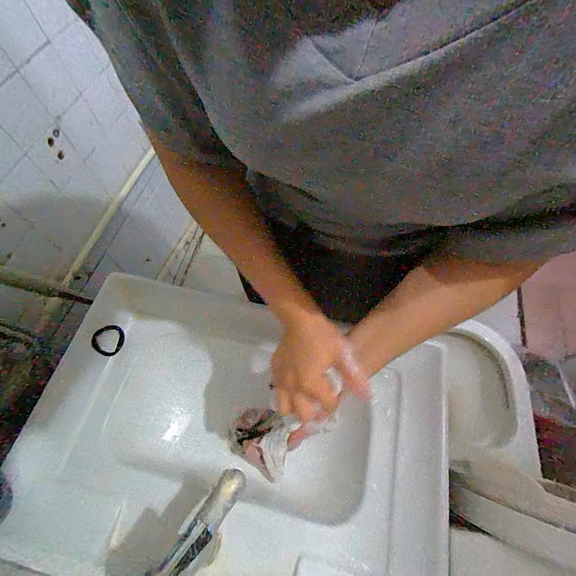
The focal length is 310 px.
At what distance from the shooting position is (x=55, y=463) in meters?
0.429

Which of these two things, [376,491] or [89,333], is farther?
[89,333]

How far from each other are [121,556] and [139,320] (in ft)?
1.096

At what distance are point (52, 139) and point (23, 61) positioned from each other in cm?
14.5

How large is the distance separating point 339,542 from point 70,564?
0.335 meters

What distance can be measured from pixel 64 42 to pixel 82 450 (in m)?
0.853

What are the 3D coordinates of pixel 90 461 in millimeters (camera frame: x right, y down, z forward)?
(-287, 252, 450)

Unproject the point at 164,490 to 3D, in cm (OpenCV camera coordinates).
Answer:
(-18.9, 31.1, 47.4)

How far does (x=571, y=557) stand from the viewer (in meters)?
0.403

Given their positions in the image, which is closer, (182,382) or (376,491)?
(376,491)

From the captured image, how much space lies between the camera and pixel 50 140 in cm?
70.2

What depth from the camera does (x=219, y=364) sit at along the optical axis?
1.893ft

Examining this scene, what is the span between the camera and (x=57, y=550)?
0.383 m

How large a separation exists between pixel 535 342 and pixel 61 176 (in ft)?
3.348

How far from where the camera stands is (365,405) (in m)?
0.501

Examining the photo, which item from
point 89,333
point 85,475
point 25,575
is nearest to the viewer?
point 25,575

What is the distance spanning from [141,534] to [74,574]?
0.078 metres

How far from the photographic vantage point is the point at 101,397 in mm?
491

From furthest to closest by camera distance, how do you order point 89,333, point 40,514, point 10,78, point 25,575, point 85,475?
point 10,78 > point 89,333 > point 85,475 > point 40,514 > point 25,575

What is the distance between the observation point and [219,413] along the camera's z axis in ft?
1.828

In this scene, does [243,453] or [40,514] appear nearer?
[40,514]

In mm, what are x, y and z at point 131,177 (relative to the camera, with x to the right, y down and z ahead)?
(-478, -335, 942)

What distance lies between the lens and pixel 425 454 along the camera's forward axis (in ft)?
1.433
